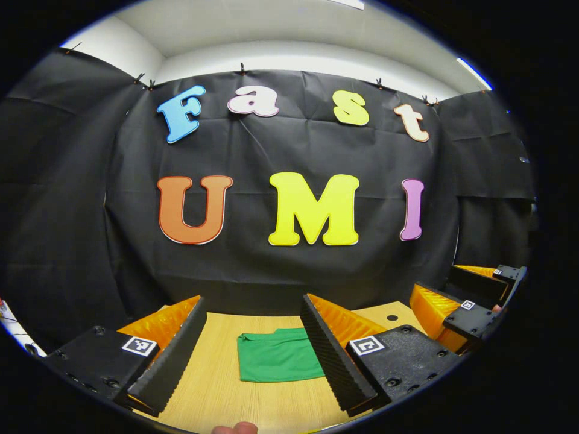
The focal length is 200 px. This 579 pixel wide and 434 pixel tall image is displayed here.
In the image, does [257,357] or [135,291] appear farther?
[135,291]

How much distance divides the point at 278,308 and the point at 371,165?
2.344 feet

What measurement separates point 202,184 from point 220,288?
42.9 cm

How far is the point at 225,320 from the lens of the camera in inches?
23.23

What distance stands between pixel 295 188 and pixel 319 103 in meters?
0.423

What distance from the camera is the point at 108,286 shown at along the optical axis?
467mm

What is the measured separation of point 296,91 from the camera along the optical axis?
640mm

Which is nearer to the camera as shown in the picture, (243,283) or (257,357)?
(257,357)

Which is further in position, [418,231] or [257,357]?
[418,231]

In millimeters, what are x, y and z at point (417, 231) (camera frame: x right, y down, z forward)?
(548, 65, 690)

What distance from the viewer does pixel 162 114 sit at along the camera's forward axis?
0.575m

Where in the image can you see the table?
[217,386]

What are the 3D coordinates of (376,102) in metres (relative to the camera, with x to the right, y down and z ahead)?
(0.425, -0.587, 0.675)

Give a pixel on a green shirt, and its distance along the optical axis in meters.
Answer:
(276, 356), 0.421 meters

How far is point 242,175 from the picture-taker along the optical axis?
2.052ft

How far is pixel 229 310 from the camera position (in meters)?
0.632

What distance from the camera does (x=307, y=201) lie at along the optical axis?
25.45 inches

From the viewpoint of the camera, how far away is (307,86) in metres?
0.641

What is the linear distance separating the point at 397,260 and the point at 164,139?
1089 millimetres
